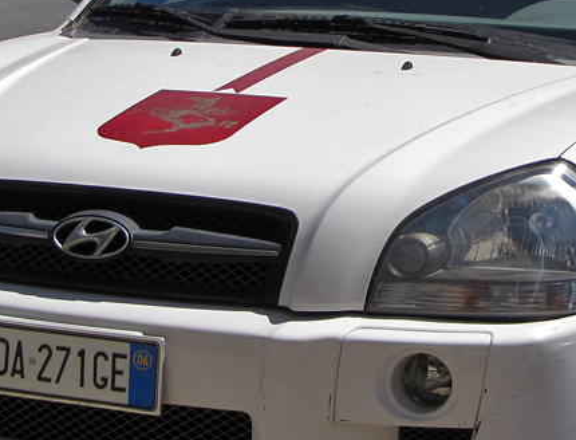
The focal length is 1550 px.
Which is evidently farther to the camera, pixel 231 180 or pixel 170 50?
pixel 170 50

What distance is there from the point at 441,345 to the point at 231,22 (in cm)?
133

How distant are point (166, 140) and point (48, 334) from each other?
1.38ft

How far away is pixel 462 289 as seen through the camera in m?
2.62

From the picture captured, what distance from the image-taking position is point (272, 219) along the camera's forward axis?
2.69 meters

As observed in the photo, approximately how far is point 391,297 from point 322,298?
0.12m

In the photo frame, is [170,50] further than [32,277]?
Yes

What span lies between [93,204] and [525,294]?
79cm

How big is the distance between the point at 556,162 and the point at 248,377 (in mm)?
653

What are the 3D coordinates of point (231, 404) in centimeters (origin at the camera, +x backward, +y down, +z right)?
(-263, 31, -10)

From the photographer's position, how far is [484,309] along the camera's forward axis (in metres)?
2.61

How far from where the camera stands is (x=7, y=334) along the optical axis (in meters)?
2.77

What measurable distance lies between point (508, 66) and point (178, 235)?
3.06 ft

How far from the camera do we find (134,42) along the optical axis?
11.8ft

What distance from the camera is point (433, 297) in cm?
262

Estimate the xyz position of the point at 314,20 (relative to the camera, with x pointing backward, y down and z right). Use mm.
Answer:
(-3597, -461, 61)

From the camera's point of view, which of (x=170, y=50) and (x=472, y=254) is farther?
(x=170, y=50)

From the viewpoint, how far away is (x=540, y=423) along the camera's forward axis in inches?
101

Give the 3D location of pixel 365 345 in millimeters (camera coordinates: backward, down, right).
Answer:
(-2561, 206, 127)

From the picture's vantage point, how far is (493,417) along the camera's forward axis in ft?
8.39

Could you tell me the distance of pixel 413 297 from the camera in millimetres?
2621
